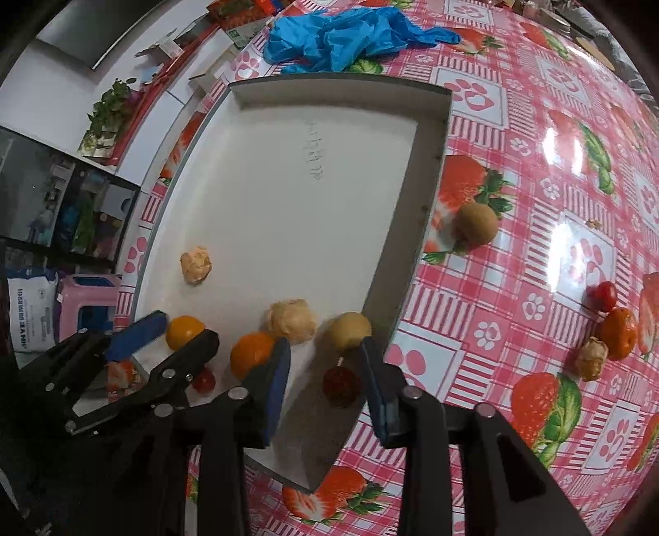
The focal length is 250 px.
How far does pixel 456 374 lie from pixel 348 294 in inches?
3.54

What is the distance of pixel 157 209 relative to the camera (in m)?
0.207

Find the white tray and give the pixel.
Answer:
(433, 165)

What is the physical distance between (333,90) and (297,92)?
37 mm

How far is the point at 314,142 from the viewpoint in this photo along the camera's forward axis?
0.185 m

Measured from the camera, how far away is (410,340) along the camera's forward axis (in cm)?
15.2

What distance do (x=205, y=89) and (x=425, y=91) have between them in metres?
1.584

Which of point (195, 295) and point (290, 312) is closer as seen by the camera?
point (290, 312)

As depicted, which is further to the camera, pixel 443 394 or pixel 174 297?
pixel 174 297

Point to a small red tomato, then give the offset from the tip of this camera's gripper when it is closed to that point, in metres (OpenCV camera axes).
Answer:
[341, 386], offset (0.009, 0.025, 0.013)

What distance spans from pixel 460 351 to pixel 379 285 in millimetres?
69

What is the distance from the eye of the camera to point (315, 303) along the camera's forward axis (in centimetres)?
17.0

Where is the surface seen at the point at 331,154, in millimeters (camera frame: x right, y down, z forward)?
(6, -98, 179)

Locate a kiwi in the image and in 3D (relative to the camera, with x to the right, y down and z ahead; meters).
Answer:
(474,223), at (0.090, -0.035, 0.129)

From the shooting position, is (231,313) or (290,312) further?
(231,313)

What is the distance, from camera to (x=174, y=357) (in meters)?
0.114

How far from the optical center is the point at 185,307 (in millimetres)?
205

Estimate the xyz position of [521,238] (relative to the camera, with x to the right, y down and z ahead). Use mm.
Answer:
(136, -30, 134)

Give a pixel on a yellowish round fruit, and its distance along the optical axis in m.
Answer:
(350,330), 0.134 m

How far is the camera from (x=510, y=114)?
0.140 metres

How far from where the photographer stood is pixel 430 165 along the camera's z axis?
0.156 metres
